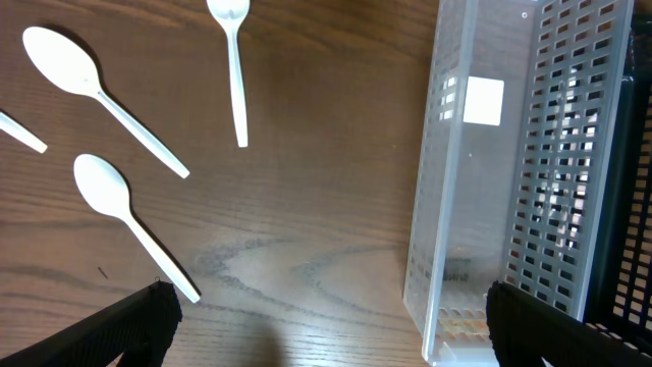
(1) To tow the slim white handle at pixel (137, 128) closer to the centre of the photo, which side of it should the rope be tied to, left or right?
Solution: Right
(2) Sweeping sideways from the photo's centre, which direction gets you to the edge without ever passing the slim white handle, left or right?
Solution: Right
